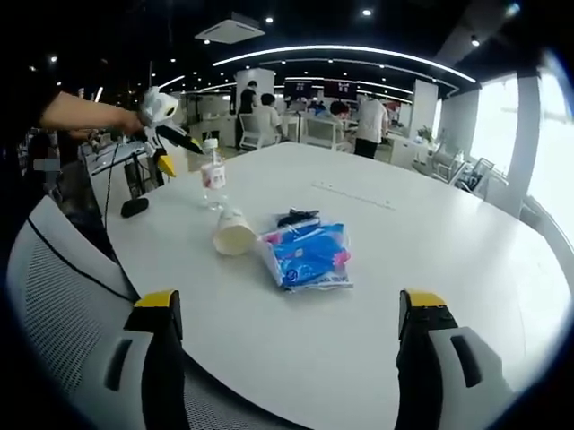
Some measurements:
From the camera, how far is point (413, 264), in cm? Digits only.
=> 32.1
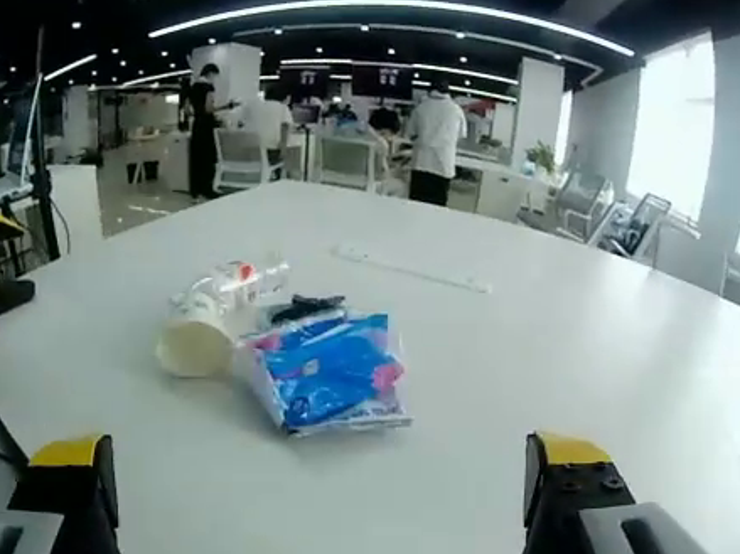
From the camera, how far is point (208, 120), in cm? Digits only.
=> 318.6
